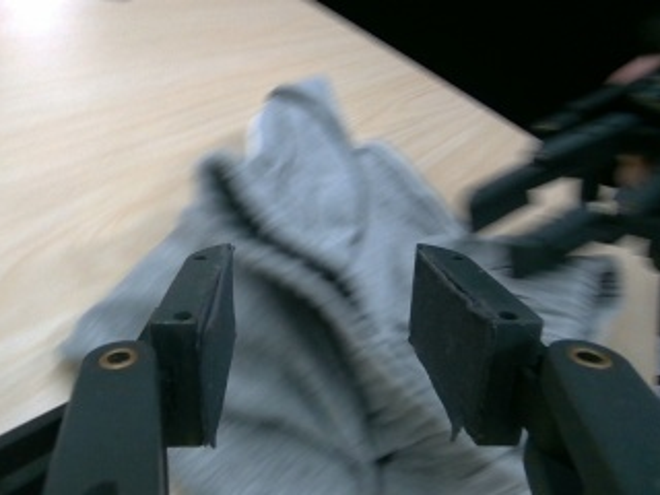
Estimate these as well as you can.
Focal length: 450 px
the point at (634, 225) depth estimate ... 187 mm
the point at (378, 300) depth estimate ... 238 mm
the point at (145, 85) depth estimate ... 300 mm
the point at (182, 110) depth estimate ... 296 mm
the point at (339, 308) depth estimate ... 188 mm
the point at (489, 339) depth estimate ... 74 mm
point-to-point distance the point at (489, 339)–the point at (559, 238) ... 136 mm
